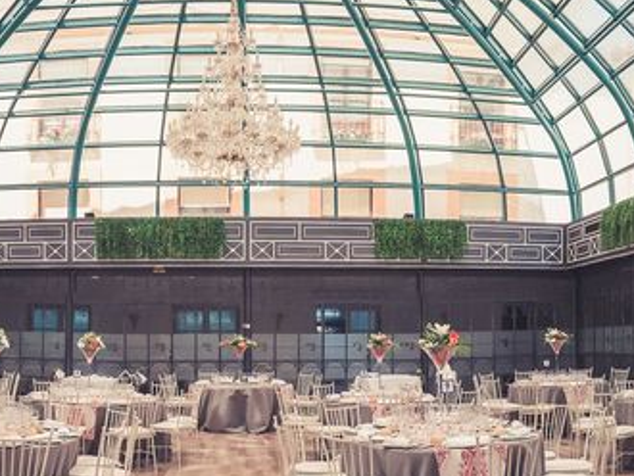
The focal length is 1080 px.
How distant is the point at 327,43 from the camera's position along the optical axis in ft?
70.3

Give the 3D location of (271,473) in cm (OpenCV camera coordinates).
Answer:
(-54, 275, 1296)

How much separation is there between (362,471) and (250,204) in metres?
14.0

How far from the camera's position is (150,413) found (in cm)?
1396

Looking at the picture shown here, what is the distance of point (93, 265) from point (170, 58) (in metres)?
4.49

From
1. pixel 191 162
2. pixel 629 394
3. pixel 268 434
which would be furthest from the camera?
pixel 268 434

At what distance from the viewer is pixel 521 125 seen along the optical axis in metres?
22.6

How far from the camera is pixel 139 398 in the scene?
1383 centimetres

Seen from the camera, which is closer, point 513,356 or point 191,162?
point 191,162

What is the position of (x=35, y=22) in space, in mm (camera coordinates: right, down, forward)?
(-5391, -4131, 20185)

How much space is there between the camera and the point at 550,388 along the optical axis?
54.2 feet

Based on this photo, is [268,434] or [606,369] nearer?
[268,434]

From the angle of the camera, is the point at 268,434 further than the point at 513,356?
No

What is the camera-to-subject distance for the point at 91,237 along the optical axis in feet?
71.4

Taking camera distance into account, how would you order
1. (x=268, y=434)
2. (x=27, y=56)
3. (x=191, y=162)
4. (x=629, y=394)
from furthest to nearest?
(x=27, y=56) → (x=268, y=434) → (x=629, y=394) → (x=191, y=162)

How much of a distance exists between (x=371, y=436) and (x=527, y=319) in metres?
15.2

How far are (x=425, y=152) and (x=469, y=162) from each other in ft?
3.16

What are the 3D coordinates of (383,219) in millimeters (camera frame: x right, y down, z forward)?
(1328, -378, 21990)

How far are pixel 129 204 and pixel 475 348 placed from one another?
7.78 metres

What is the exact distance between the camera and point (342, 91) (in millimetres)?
22005

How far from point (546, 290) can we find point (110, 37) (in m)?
10.6

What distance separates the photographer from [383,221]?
2198cm

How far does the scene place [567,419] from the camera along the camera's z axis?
55.0ft
